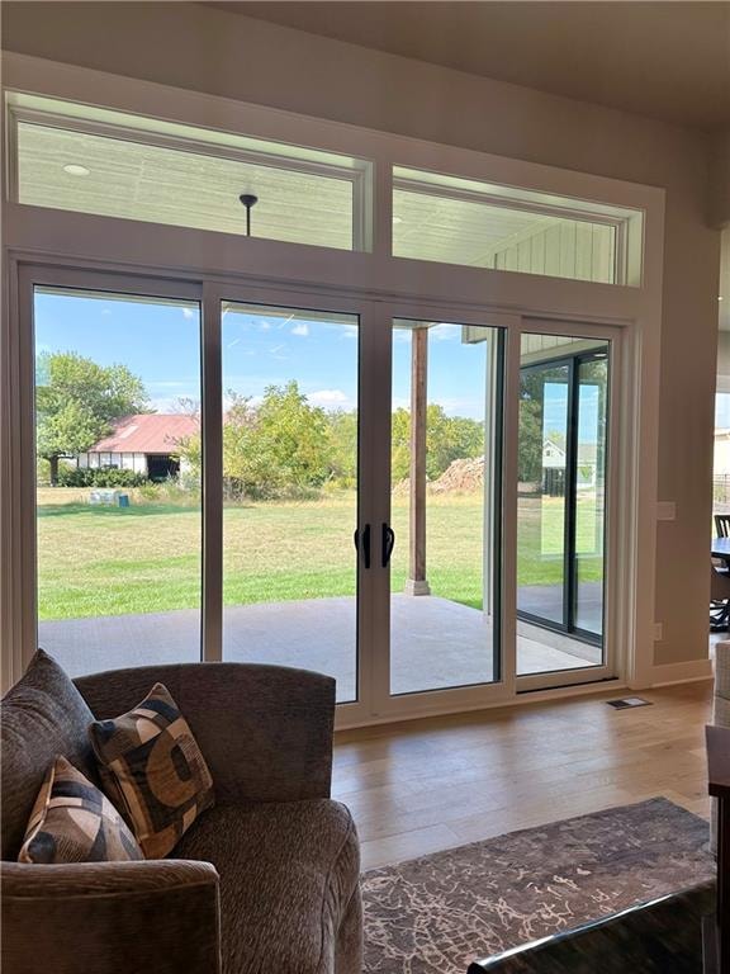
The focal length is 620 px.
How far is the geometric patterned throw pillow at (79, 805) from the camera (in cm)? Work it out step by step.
Edges: (17, 856), (144, 856)
Real span ≈ 22.8 cm
Span in the image = 144 − 17 = 127 px
Distance = focal length × real span ÷ span in the image = 620 × 22.8 ÷ 127 = 111.3 cm
